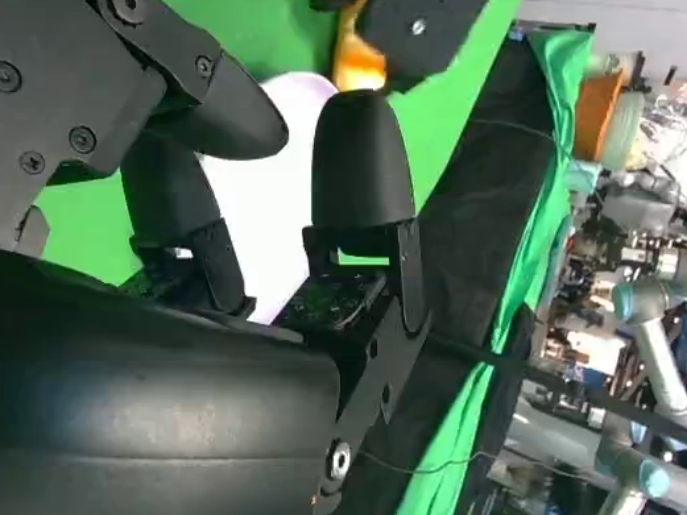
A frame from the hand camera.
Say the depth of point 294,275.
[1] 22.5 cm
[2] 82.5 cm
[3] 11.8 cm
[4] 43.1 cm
[4] 43.1 cm
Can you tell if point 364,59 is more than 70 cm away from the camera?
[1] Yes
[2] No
[2] No
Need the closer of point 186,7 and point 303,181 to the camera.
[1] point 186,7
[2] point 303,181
[1] point 186,7
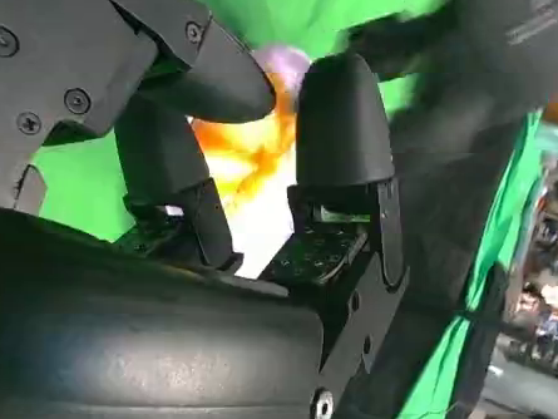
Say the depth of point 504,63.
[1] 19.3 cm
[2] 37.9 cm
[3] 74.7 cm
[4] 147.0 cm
[1] 19.3 cm
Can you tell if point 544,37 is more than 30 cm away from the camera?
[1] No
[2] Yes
[1] No
